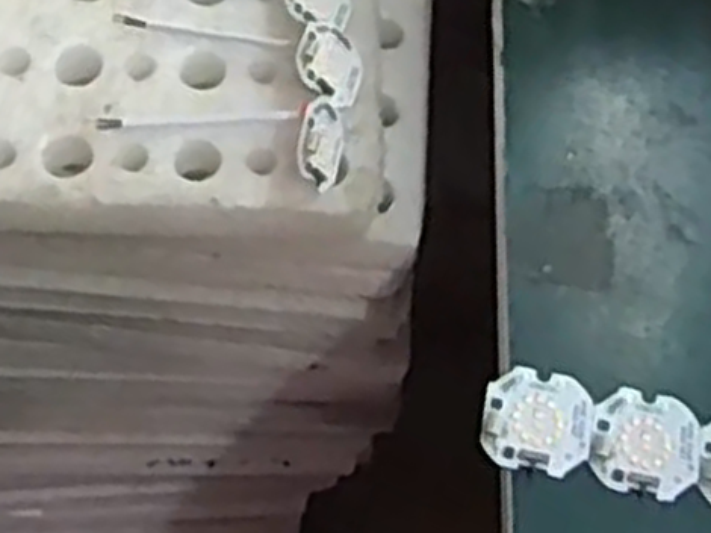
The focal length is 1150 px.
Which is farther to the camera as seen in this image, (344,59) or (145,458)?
(145,458)

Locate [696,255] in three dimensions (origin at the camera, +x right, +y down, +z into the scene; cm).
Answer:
(16.7, -0.6, 56.5)

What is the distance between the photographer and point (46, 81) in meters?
0.640

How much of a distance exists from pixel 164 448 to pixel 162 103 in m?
0.395

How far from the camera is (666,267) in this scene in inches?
22.06

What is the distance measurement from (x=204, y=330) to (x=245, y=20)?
0.676 ft

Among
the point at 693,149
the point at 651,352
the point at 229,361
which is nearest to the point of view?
the point at 651,352

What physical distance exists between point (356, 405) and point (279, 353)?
112 millimetres

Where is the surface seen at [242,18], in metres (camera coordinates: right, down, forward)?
(-0.067, -0.147, 0.675)

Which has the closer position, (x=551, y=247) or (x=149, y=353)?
(x=551, y=247)

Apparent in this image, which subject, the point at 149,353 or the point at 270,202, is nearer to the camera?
the point at 270,202

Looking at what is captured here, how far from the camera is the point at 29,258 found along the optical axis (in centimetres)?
67.6

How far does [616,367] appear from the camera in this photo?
53.2cm

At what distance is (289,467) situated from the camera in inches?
38.67

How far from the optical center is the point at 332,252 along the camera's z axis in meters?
0.658

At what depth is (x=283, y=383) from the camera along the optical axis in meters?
0.840

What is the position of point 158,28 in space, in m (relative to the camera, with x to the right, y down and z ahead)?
(-0.115, -0.139, 0.663)

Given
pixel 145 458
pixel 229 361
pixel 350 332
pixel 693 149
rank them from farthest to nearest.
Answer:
pixel 145 458 → pixel 229 361 → pixel 350 332 → pixel 693 149

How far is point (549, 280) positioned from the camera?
21.67 inches

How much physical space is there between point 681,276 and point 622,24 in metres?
0.159

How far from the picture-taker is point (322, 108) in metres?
0.619

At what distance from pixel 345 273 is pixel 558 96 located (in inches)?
6.69

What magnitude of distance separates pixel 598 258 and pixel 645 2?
17.7 cm
